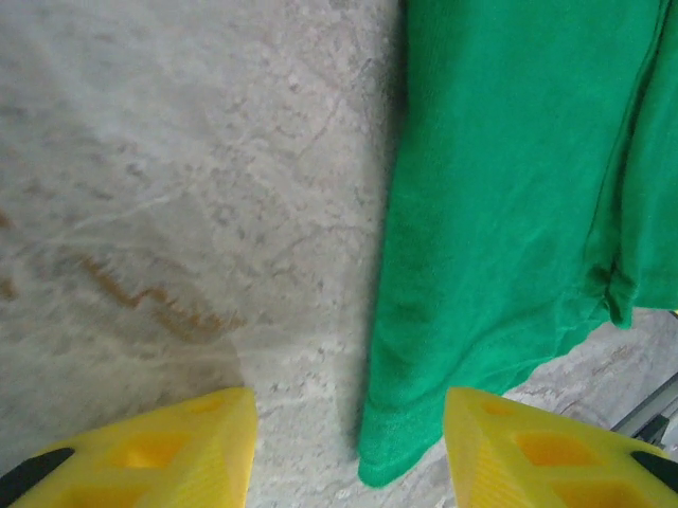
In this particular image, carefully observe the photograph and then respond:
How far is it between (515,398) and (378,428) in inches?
4.00

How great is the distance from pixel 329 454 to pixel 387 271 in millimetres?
65

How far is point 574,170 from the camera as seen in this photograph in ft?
0.535

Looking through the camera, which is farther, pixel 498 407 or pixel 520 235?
pixel 520 235

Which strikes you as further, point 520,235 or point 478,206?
point 520,235

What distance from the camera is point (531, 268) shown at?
168mm

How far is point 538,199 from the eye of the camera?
0.501 ft

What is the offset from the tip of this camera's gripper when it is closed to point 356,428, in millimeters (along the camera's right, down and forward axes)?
(3, 24, 47)

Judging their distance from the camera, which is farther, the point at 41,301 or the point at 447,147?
the point at 447,147

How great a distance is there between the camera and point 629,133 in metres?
0.185

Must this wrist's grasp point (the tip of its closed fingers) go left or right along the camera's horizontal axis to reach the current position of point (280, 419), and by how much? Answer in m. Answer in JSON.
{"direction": "left", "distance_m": 0.019}

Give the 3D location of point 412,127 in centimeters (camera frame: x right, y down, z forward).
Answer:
(1.7, -3.2, 10.6)

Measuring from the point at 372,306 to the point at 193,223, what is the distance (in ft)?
0.199

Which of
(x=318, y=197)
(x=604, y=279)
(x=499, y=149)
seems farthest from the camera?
(x=604, y=279)

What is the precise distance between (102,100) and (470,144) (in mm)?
88

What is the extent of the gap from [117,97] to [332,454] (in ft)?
0.391

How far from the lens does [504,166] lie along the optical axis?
0.430 ft

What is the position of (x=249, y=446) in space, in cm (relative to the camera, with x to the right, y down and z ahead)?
(-2.0, 4.1, 8.9)

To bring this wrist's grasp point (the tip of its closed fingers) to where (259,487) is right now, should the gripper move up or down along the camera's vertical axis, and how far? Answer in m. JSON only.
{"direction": "down", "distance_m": 0.033}

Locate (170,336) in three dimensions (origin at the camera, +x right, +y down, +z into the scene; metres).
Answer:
(-0.037, 0.018, 0.089)

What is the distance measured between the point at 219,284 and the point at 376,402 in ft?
0.224

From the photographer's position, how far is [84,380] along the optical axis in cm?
8.1

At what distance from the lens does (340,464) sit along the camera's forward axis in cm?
14.1

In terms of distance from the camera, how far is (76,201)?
0.071 metres

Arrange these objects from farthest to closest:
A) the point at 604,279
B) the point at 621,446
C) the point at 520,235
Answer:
the point at 604,279
the point at 520,235
the point at 621,446

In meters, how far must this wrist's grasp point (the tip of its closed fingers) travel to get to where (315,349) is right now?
0.027

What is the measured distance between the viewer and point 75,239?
7.3 centimetres
